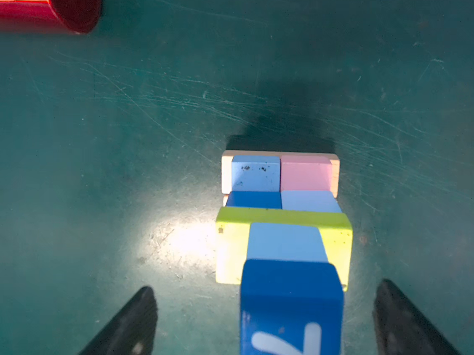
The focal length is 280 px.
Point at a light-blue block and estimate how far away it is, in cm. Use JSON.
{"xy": [256, 170], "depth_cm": 16.5}
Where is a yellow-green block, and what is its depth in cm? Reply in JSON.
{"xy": [234, 219], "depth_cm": 12.7}
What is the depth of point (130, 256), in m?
0.21
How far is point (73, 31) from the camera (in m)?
0.16
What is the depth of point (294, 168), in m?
0.17
